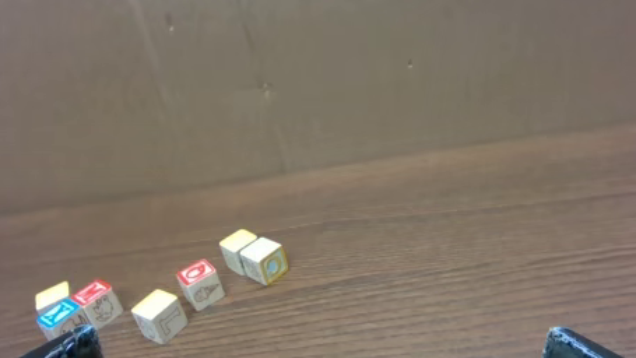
Report the depth value at the point at (x=311, y=59). Report lengths in millimetres. Reply in plain English. Somewhere near 586 mm.
In three-dimensional space, how far apart are the point at (x=311, y=0) and the point at (x=257, y=66) (millimetres)? Reply in plain English. About 108 mm.
What is the distance between the camera and the point at (x=257, y=66) (millimetres)? Reply in plain English. Around 598 mm.
how about the point at (x=25, y=351), is it farther than 900 mm from the camera no
Which is at less depth: the point at (x=311, y=0) or the point at (x=194, y=301)? Reply in plain English. The point at (x=194, y=301) is in front.
